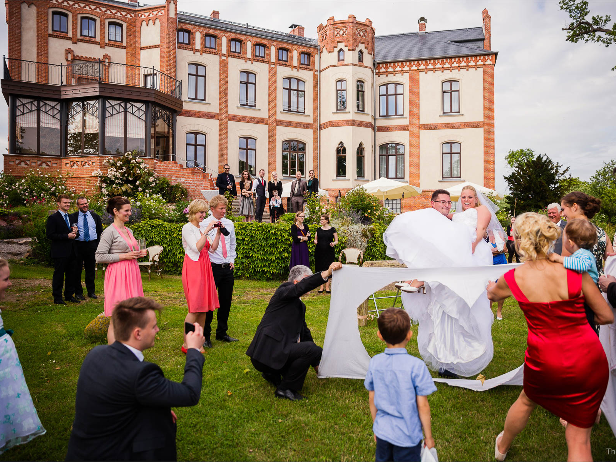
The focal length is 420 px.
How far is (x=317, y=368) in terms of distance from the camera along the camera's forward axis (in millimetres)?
4757

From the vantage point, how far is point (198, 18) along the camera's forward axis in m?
26.0

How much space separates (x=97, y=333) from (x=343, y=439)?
14.0 feet

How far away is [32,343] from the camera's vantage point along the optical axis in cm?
606

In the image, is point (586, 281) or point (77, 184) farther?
point (77, 184)

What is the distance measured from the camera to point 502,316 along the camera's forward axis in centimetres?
792

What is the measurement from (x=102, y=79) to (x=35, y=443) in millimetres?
24319

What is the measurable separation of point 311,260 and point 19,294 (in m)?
6.99

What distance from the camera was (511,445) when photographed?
11.0 feet

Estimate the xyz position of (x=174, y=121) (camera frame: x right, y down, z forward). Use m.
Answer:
(-7.47, -6.11, 23.52)

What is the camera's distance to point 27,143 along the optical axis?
68.3ft

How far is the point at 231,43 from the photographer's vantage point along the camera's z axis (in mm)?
25442

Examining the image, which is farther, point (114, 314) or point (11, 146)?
point (11, 146)

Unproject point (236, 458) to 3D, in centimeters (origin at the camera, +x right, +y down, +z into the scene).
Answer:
(-55, 177, 326)

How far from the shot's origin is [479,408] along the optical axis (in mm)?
3996

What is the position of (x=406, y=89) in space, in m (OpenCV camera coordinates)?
(6.31, -9.03, 26.47)

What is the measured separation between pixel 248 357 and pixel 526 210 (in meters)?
25.1

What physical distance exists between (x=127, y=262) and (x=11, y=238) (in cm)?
1432

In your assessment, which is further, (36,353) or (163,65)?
(163,65)

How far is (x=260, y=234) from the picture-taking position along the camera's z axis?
40.5 ft

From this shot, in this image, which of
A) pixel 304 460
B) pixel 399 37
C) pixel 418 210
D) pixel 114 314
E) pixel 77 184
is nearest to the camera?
pixel 114 314

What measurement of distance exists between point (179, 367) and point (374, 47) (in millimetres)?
27146

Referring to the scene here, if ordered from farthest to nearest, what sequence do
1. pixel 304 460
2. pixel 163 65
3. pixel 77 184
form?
pixel 163 65, pixel 77 184, pixel 304 460
